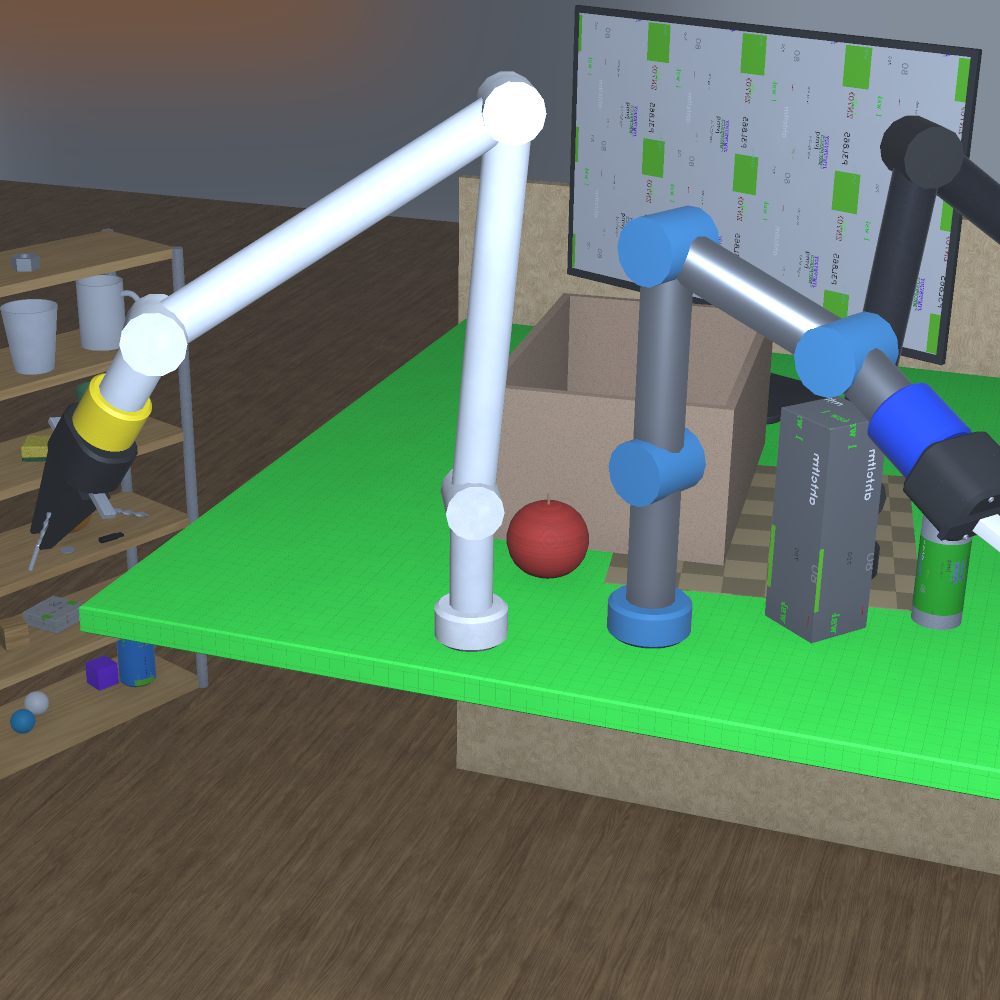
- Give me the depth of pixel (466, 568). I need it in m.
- Depth: 1.55 m.
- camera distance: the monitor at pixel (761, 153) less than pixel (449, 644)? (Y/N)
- N
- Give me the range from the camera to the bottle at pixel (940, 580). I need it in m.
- 1.60 m or so.
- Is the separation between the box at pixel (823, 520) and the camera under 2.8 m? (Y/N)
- Y
